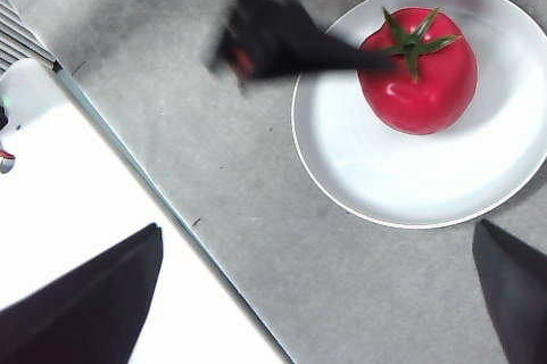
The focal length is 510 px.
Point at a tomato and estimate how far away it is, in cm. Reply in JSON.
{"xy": [419, 98], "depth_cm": 31.7}
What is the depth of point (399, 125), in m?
0.338
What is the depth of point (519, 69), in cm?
35.4
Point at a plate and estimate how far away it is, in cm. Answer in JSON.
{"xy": [391, 178], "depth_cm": 35.6}
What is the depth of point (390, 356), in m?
0.317
